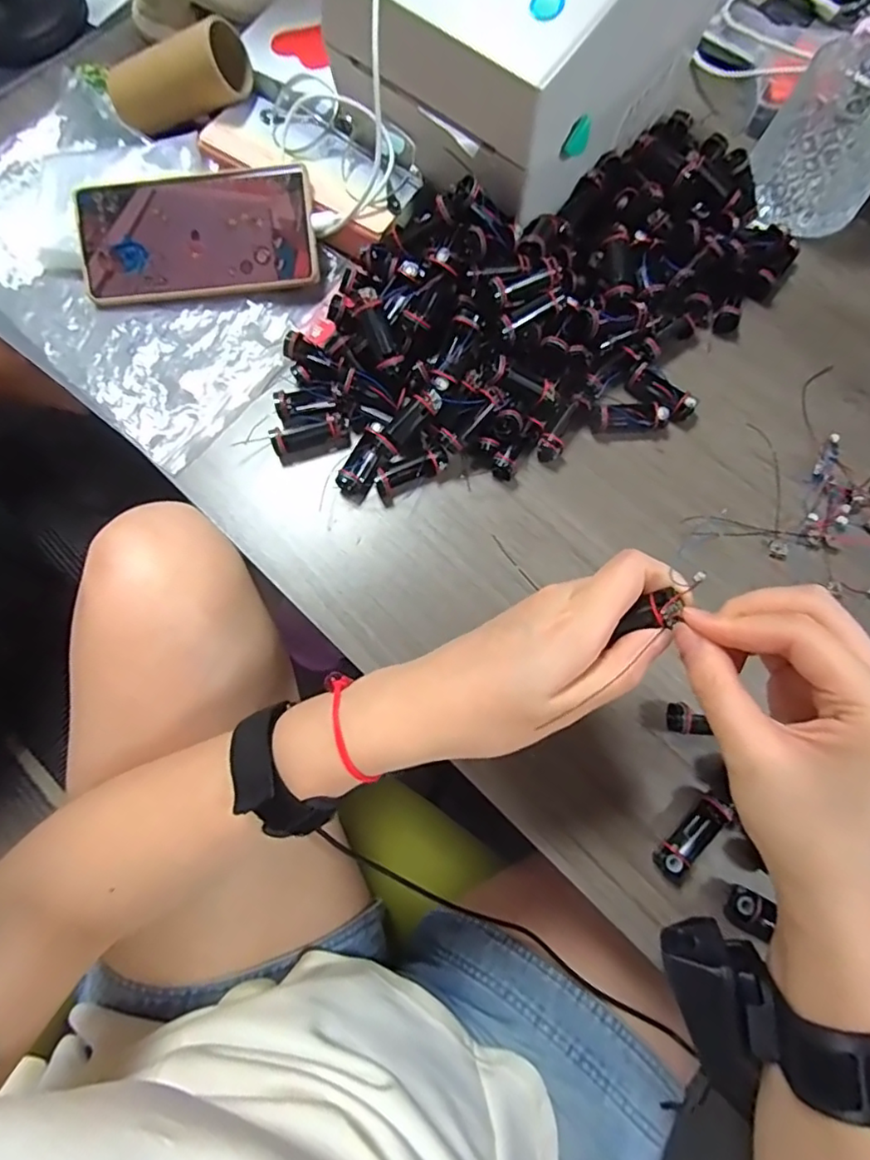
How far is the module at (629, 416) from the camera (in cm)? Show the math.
Edges: (589, 419), (670, 418)
True size across the view ≈ 5.3 cm
Size in pixels = √((670 - 589)² + (419 - 418)²) = 81 px
Focal length ≈ 590 px
Distance from the camera = focal length × true size / size in pixels = 590 × 5.3 / 81 = 38.6 cm
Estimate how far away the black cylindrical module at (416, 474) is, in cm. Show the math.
Edges: (377, 493), (446, 451)
True size across the view ≈ 5.2 cm
Size in pixels = √((446 - 377)² + (493 - 451)²) = 81 px
Distance from the camera = focal length × true size / size in pixels = 590 × 5.2 / 81 = 37.9 cm
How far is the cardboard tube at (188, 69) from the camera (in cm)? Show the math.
Edges: (116, 111), (244, 46)
True size across the view ≈ 10.3 cm
Size in pixels = √((244 - 116)² + (111 - 46)²) = 144 px
Distance from the camera = focal length × true size / size in pixels = 590 × 10.3 / 144 = 42.2 cm
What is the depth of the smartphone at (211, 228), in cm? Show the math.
Edges: (81, 254), (313, 227)
True size across the view ≈ 16.0 cm
Size in pixels = √((313 - 81)² + (254 - 227)²) = 234 px
Distance from the camera = focal length × true size / size in pixels = 590 × 16.0 / 234 = 40.3 cm
